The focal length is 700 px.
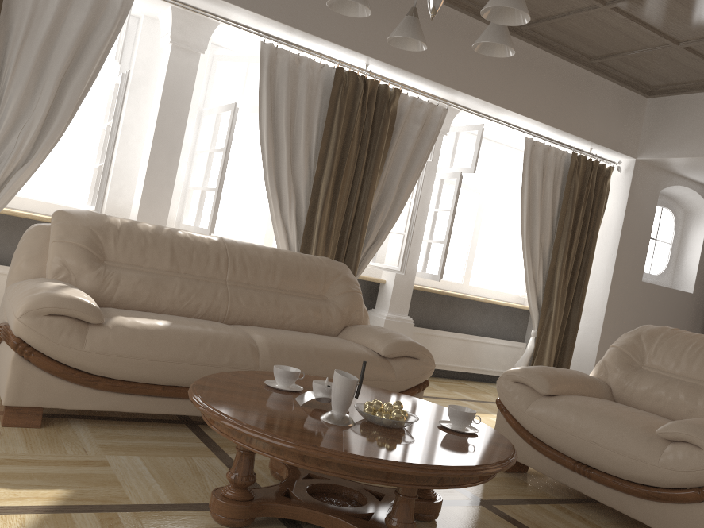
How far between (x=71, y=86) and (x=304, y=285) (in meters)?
1.75

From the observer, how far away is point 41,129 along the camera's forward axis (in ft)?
13.3

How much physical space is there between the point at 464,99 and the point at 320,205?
60.3 inches

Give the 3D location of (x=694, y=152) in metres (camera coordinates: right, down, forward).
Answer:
(2.84, -0.92, 5.78)

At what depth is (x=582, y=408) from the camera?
3.28 meters

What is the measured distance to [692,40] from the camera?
193 inches

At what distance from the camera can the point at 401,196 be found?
527 centimetres

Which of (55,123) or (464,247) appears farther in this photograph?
(464,247)

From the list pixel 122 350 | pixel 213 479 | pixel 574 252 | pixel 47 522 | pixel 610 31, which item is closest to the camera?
pixel 47 522

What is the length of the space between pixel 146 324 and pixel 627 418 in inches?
85.5

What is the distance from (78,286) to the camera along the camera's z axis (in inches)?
133

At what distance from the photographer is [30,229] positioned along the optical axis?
360cm

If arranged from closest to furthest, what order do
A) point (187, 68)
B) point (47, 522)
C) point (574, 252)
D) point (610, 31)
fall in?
point (47, 522) < point (187, 68) < point (610, 31) < point (574, 252)

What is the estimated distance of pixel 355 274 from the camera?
197 inches

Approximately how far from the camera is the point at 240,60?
516 centimetres

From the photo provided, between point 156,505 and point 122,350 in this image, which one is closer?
point 156,505

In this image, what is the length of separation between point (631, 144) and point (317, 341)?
4013 millimetres

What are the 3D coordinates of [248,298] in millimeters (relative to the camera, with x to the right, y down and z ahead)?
(-563, 189, 3823)

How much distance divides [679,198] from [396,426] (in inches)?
223

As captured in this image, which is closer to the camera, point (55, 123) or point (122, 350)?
point (122, 350)

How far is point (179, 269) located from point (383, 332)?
115cm

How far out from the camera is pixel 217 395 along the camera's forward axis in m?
2.34

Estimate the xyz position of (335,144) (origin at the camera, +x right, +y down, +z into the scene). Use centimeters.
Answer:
(-11, -82, 481)
